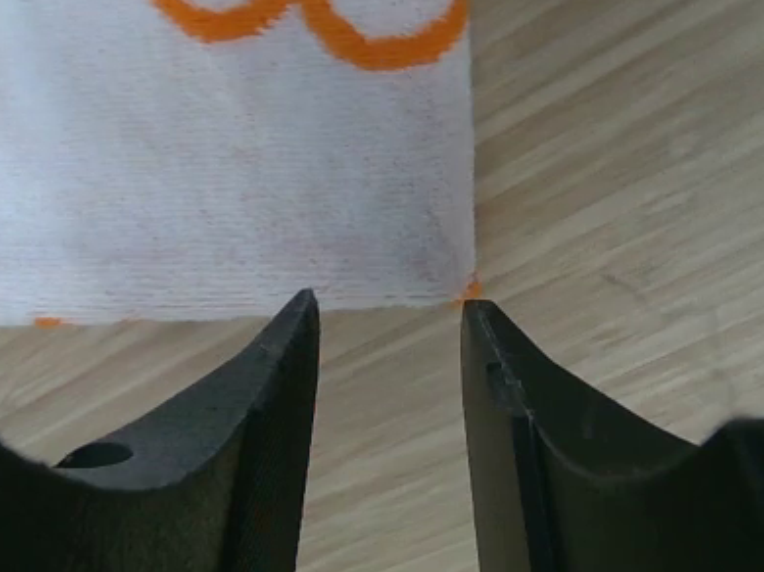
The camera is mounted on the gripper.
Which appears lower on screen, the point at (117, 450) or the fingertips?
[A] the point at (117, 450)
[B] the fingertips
A

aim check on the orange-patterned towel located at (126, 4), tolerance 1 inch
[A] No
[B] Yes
A

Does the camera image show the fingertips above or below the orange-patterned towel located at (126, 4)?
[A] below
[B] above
A

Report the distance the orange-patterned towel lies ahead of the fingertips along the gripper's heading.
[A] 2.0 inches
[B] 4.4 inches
A

